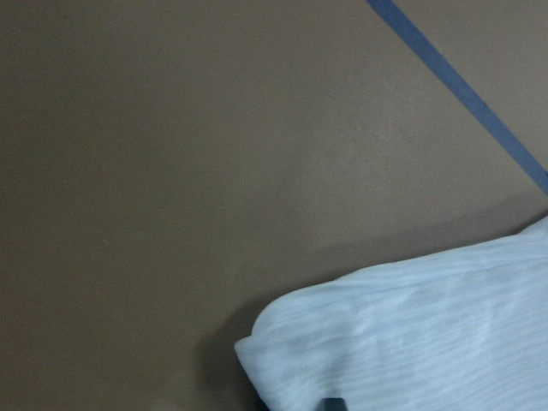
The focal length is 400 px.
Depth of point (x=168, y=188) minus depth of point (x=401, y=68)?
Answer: -3.8 centimeters.
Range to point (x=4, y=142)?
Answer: 12.2 centimeters.
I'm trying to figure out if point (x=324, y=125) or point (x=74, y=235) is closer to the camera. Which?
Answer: Point (x=74, y=235).
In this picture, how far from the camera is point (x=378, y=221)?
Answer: 17.5 centimeters.
